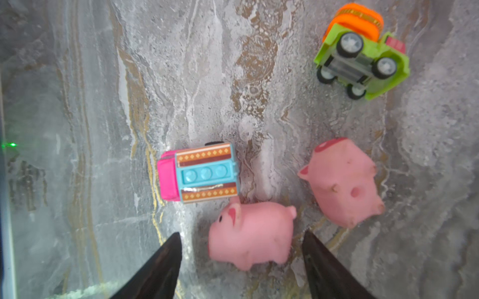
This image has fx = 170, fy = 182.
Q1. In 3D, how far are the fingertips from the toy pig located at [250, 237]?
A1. 0.018 meters

